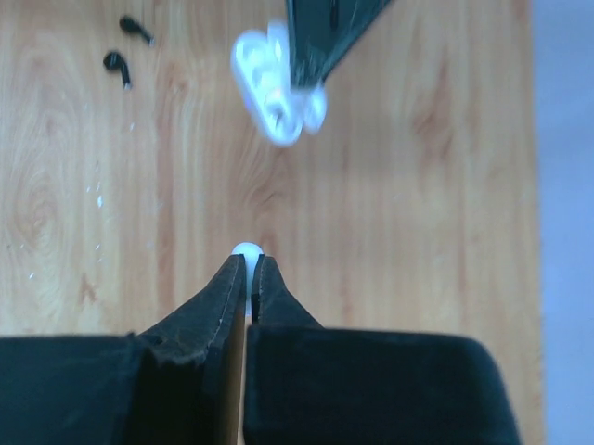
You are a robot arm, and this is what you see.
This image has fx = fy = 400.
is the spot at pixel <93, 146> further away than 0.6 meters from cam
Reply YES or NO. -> NO.
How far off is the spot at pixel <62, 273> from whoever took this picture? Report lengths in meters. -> It's 0.307 meters away.
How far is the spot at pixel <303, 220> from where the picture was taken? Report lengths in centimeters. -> The camera is 39.0 centimeters from the spot at pixel <303, 220>.
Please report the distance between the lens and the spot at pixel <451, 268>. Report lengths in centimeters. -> I'd estimate 45.4 centimeters.
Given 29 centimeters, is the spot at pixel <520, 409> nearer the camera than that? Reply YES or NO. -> NO.
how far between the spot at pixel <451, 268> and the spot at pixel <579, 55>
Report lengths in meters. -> roughly 0.278 meters
